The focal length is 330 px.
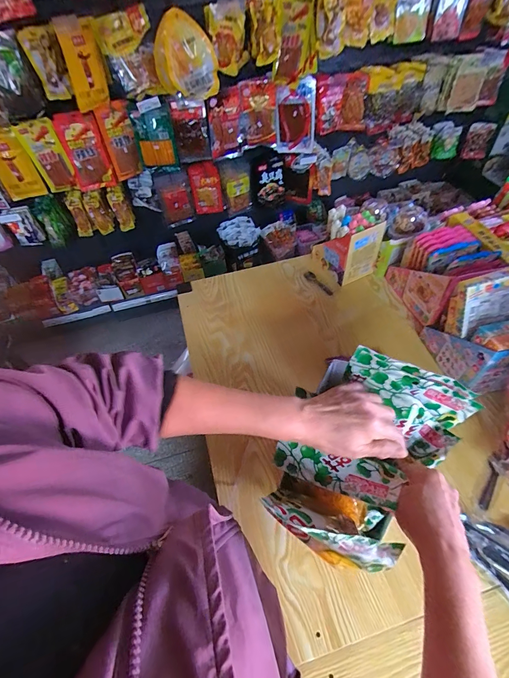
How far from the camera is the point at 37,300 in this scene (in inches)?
69.11

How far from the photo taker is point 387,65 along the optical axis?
5.191 feet

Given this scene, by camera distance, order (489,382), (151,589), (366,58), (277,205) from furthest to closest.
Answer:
(277,205) > (366,58) > (489,382) > (151,589)

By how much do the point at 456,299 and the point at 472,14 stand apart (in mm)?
1694

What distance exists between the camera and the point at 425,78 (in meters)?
1.622

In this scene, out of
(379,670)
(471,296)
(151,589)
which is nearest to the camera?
(151,589)

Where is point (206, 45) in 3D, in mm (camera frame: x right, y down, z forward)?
(-187, -1135, 1263)

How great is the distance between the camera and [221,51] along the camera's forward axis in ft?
4.253

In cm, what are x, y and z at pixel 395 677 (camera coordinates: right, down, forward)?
(17.7, 42.6, 41.1)

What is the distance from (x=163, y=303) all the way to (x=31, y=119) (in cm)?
100.1

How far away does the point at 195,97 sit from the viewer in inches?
52.44

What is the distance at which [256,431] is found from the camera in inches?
14.91

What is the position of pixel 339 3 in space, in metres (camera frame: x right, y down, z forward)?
(0.327, -1.291, 1.259)

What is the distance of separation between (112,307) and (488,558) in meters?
1.892

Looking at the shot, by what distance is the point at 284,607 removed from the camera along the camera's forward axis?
1.515 feet

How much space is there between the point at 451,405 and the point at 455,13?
1851 millimetres

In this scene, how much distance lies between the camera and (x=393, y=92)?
1.568m

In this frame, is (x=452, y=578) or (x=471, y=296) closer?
(x=452, y=578)

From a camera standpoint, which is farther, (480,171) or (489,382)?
(480,171)

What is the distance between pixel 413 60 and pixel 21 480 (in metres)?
2.181

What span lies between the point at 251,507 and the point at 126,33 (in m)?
1.619

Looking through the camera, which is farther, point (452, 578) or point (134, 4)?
point (134, 4)

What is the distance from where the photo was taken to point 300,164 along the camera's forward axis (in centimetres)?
169.6
